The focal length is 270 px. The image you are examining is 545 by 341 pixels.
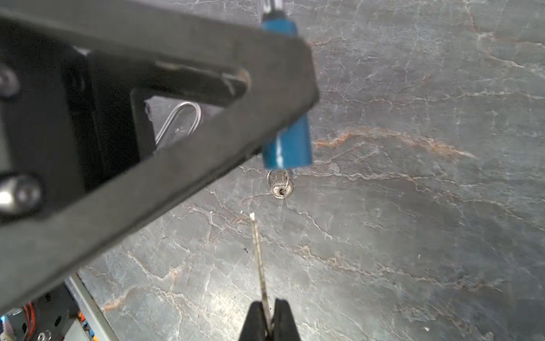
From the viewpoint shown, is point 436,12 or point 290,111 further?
point 436,12

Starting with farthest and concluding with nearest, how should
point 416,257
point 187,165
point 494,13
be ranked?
point 494,13, point 416,257, point 187,165

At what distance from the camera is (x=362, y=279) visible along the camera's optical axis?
0.675ft

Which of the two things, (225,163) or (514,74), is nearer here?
(225,163)

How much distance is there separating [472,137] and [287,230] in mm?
160

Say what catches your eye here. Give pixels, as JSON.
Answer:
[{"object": "thin silver key", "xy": [260, 261]}]

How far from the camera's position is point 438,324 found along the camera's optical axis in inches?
7.21

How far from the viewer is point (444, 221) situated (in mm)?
198

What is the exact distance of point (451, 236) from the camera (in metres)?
0.195

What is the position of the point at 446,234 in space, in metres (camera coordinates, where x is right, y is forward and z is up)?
(0.125, 0.196, -0.043)

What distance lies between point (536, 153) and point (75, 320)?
44.5cm

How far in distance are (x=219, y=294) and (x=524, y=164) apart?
255 millimetres

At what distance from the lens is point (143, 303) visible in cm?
26.6

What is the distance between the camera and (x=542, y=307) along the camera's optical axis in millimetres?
169

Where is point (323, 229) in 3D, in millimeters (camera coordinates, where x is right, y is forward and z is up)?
(43, 226, -46)

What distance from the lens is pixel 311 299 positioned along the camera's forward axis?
0.214m

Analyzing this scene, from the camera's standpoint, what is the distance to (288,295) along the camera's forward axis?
221 mm

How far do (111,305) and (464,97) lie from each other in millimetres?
379
